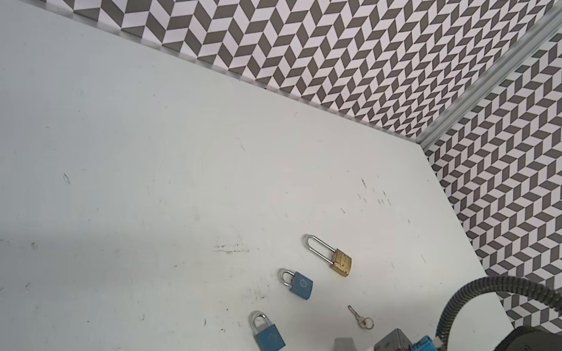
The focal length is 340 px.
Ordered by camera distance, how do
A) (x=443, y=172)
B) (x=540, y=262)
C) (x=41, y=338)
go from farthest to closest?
1. (x=443, y=172)
2. (x=540, y=262)
3. (x=41, y=338)

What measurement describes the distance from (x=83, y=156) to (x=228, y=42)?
0.953 ft

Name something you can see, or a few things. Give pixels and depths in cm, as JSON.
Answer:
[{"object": "single small key", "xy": [362, 321], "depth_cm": 40.4}]

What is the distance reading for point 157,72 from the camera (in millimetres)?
486

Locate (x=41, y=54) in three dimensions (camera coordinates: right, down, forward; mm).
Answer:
(-235, -107, 410)

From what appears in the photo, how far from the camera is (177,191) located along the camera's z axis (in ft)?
1.28

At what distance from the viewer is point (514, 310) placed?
2.150 ft

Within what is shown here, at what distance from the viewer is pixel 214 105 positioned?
0.51 m

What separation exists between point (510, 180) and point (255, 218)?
62.3 cm

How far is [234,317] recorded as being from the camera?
33.1cm

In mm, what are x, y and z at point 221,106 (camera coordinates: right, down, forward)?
(-76, -84, 514)

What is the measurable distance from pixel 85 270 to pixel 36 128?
0.14 m

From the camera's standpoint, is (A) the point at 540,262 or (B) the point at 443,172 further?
(B) the point at 443,172

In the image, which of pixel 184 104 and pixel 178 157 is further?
pixel 184 104

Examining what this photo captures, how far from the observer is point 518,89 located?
2.348 ft

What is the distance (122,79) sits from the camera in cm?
44.8

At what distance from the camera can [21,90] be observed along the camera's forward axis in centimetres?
37.4

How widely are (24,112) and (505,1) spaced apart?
29.27 inches
